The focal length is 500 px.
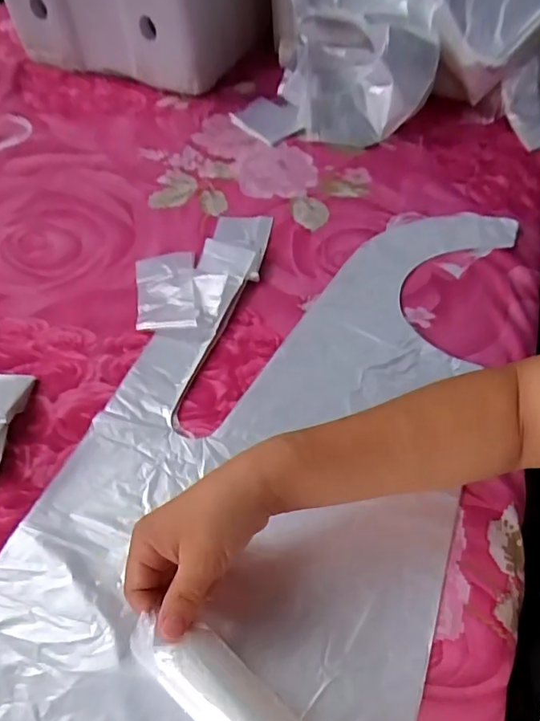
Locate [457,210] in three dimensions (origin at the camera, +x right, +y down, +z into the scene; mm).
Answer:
(227, -162, 645)

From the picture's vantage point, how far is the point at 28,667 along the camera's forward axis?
0.301 metres

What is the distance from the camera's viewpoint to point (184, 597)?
0.278 m

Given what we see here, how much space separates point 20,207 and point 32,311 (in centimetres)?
17.1

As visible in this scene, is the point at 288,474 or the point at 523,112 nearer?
the point at 288,474

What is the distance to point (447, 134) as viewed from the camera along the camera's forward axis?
0.783 metres

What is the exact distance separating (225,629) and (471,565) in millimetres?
184

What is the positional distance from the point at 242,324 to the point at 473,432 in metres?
0.275

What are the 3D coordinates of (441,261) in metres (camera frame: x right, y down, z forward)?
(0.194, -0.098, 0.590)

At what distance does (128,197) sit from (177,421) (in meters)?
0.333

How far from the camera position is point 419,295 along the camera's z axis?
0.549 meters

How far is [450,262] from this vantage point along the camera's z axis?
0.586 metres

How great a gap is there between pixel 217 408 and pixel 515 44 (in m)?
0.658

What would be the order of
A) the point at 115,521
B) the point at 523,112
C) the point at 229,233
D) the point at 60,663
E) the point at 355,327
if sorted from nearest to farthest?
the point at 60,663 → the point at 115,521 → the point at 355,327 → the point at 229,233 → the point at 523,112

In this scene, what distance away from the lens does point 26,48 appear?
3.019 ft

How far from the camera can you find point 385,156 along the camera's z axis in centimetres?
73.9

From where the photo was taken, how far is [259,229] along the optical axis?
0.624 meters

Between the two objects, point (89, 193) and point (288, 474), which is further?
point (89, 193)

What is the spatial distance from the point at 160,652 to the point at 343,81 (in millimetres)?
746

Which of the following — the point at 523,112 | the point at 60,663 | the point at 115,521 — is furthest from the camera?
the point at 523,112

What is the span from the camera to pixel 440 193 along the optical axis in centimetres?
67.5

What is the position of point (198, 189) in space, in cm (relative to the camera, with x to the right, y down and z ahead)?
(-7.5, -18.0, 69.7)

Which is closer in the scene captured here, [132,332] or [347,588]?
[347,588]
